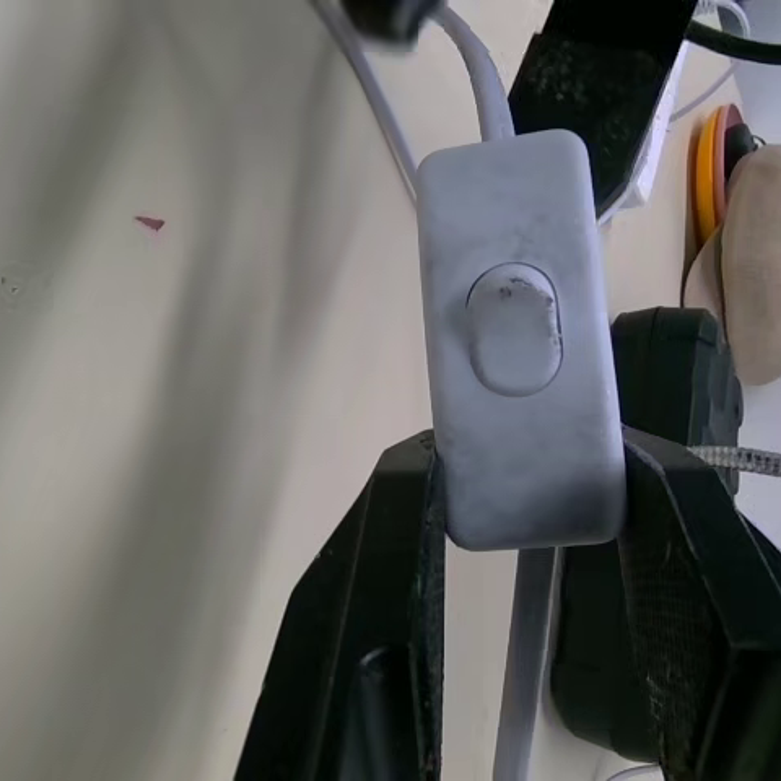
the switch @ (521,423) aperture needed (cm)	2.4
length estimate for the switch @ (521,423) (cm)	5.6
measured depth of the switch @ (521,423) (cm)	8.2
